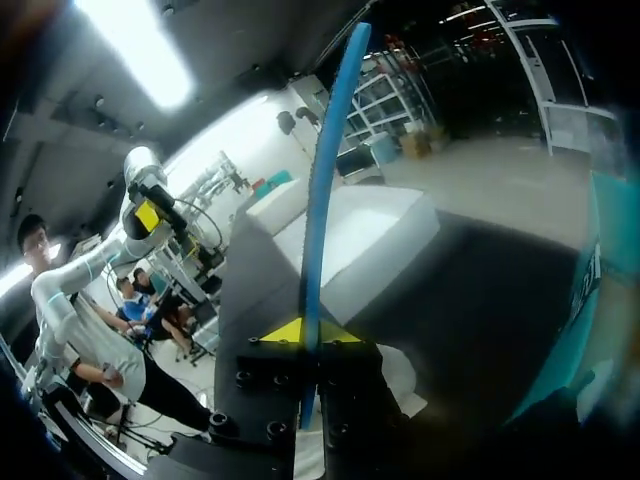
Of the spot at [483, 195] and the spot at [412, 209], the lower depth value goes to the spot at [412, 209].
The distance from the camera to the spot at [320, 100] is 4.23 meters.
The spot at [389, 297] sits 0.35 meters from the camera.
The distance from the camera to the spot at [284, 75] comes out to 3.78 meters.
Between the spot at [191, 197] and the spot at [298, 105], the one that comes first in depth is the spot at [191, 197].
The Euclidean distance from the spot at [320, 100] to the spot at [412, 209] measures 5.09 meters.
